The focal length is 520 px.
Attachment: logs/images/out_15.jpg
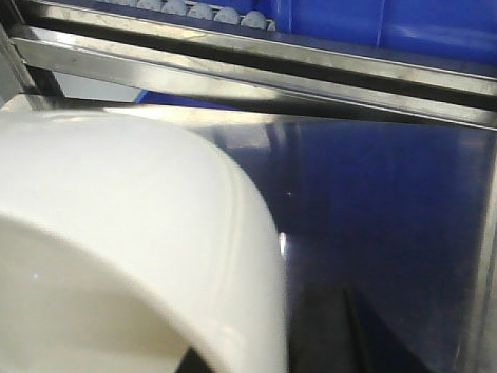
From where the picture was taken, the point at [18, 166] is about nine centimetres away.
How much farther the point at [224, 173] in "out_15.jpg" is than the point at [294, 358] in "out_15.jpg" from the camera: two centimetres.
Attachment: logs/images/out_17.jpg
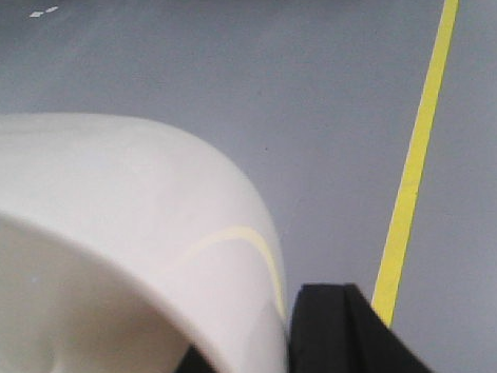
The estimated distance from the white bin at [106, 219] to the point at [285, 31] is two hundred eighteen centimetres.
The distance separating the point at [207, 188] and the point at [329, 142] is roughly one hundred fifty-six centimetres.
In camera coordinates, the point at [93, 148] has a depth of eleven centimetres.
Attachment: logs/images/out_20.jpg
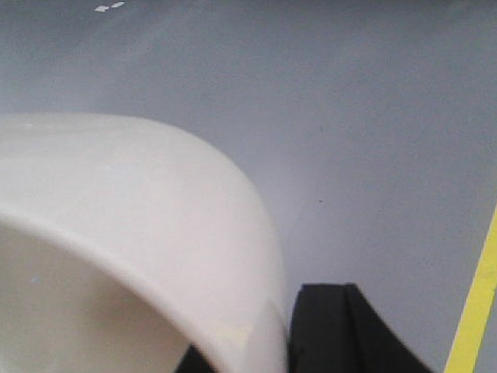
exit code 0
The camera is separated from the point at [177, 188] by twelve centimetres.
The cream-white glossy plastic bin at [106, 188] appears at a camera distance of ten centimetres.
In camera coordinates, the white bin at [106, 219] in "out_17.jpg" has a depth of nine centimetres.
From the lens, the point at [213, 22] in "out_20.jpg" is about two hundred twenty-nine centimetres away.
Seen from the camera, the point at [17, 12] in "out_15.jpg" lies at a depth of sixty-six centimetres.
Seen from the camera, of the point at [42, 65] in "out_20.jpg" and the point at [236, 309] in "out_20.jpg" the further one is the point at [42, 65] in "out_20.jpg".
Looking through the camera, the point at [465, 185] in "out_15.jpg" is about forty-four centimetres away.
